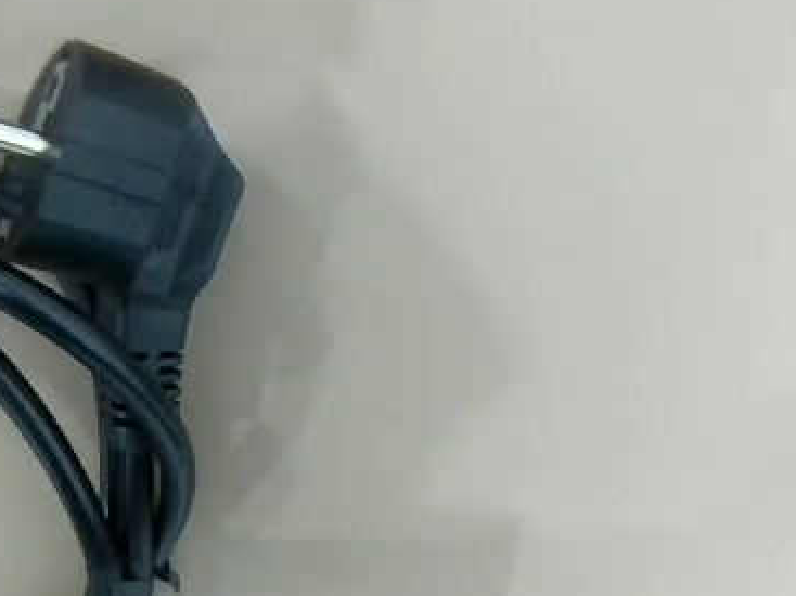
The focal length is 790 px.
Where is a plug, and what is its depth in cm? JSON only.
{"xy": [120, 189], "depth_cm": 11.5}
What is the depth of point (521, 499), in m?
0.166
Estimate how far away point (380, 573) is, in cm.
17.0
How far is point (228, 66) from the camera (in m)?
0.138
